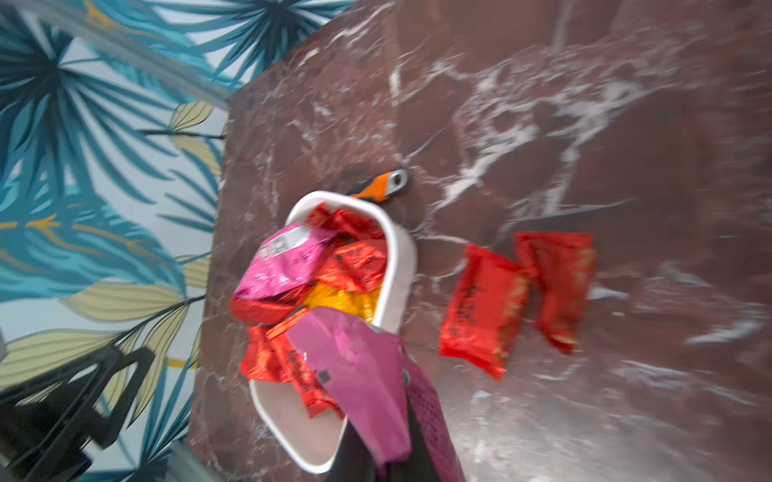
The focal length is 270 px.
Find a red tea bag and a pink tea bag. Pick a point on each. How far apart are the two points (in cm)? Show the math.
Red tea bag: pixel (481, 323), depth ≈ 21.7 cm
Pink tea bag: pixel (288, 258), depth ≈ 28.5 cm
Difference in the image plane ≈ 18.3 cm
Depth difference = 28.5 - 21.7 = 6.8 cm
Distance = sqrt(difference in the image plane^2 + depth difference^2) = sqrt(18.3^2 + 6.8^2) = 19.5 cm
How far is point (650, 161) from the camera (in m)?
0.194
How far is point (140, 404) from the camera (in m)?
0.527
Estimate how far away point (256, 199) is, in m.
0.503
